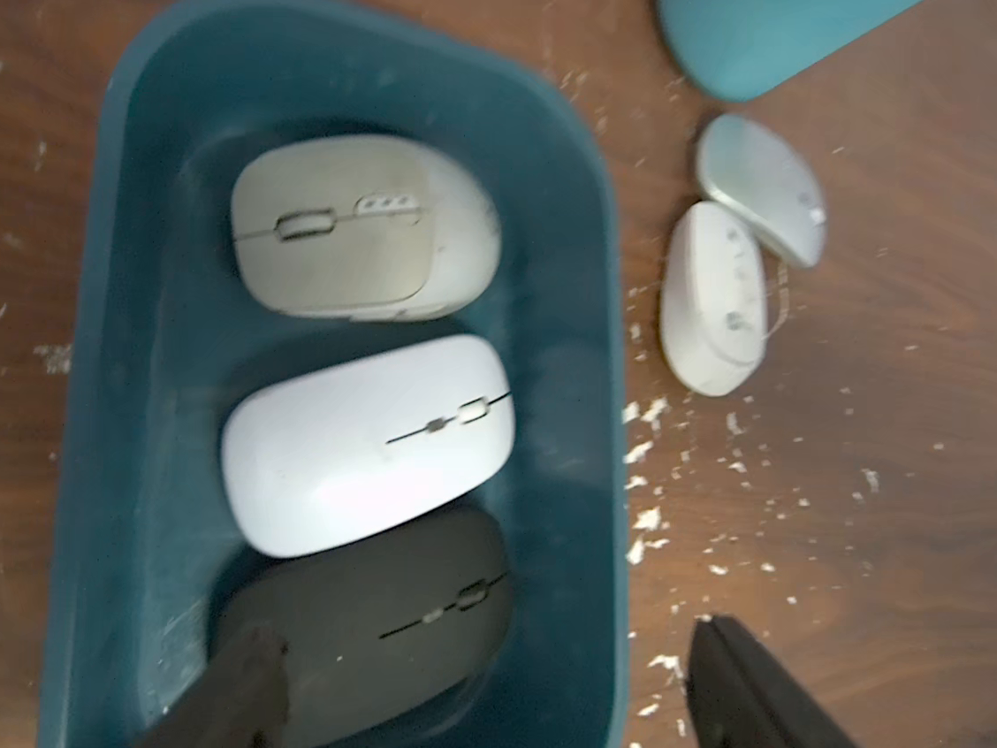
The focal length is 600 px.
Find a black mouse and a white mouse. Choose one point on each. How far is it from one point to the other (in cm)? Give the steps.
Black mouse: pixel (391, 611), depth ≈ 20.0 cm
White mouse: pixel (356, 445), depth ≈ 19.6 cm
Difference across the image ≈ 5.4 cm
Depth difference = 20.0 − 19.6 = 0.4 cm
Total distance = √(difference across the image² + depth difference²) = √(5.4² + 0.4²) = 5.4 cm
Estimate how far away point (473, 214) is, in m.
0.221
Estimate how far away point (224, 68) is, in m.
0.183
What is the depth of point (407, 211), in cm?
20.1
